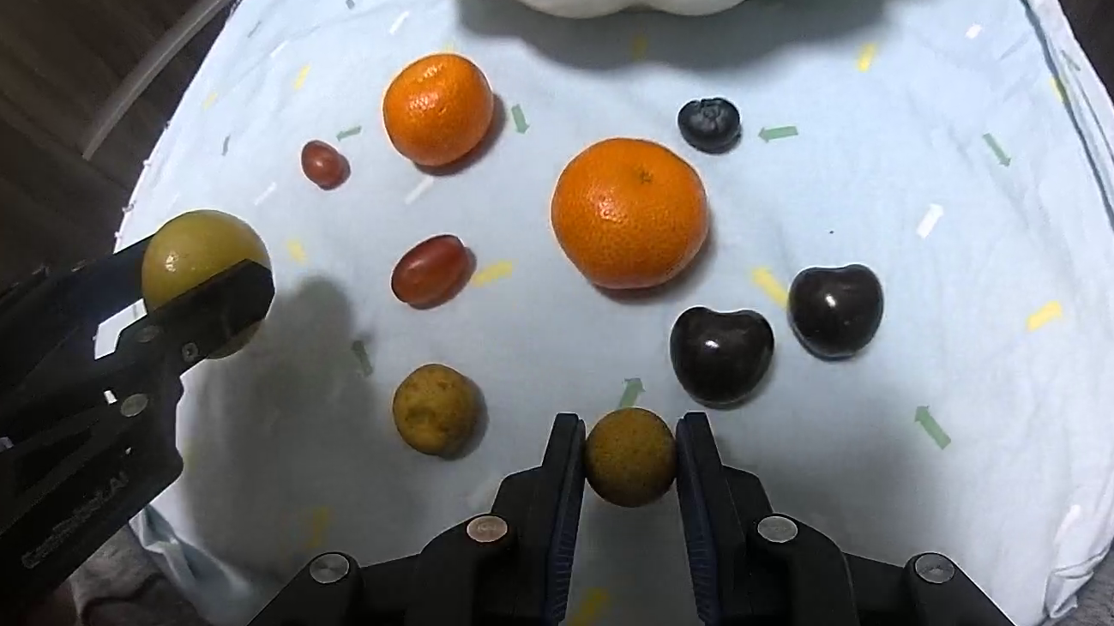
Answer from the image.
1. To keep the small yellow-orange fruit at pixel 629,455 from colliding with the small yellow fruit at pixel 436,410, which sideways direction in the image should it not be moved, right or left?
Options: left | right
left
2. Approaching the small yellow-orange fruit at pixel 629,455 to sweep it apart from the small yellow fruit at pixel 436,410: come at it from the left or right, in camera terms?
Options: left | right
left
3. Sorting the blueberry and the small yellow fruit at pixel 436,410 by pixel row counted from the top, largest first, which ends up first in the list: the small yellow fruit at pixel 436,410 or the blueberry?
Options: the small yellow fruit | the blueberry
the small yellow fruit
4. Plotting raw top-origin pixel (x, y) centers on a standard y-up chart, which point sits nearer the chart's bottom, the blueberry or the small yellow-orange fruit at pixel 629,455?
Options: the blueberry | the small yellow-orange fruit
the blueberry
